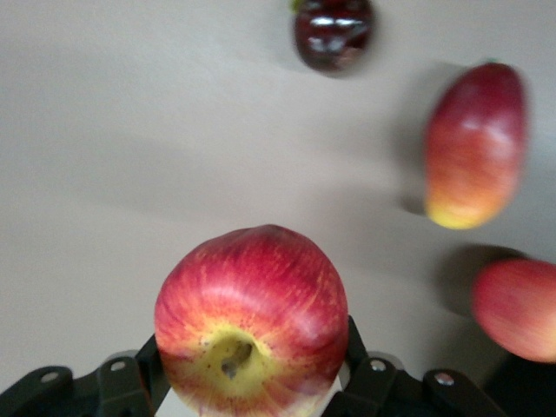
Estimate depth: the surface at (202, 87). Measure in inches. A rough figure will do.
roughly 12 in
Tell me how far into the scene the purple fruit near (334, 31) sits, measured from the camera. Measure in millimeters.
roughly 231 mm
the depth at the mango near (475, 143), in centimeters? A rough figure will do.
roughly 23 cm
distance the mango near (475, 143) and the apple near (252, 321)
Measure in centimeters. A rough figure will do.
roughly 20 cm
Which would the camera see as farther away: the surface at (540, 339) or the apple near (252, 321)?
the surface at (540, 339)
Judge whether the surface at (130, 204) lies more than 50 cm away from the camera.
nope
